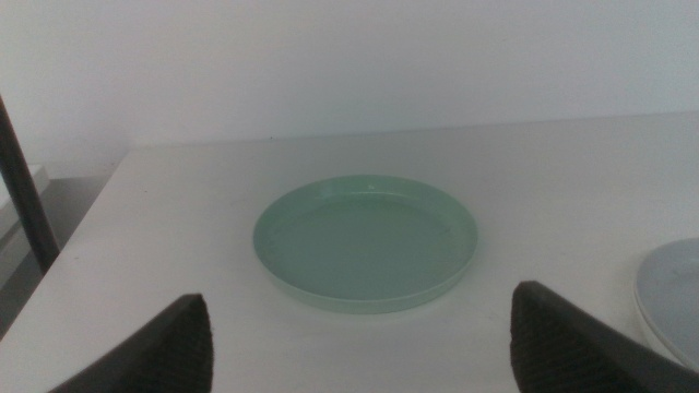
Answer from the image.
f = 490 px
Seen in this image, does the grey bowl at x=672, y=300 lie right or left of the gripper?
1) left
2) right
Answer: 2
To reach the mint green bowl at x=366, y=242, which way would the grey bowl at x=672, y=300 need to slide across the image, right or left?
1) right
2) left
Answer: 2
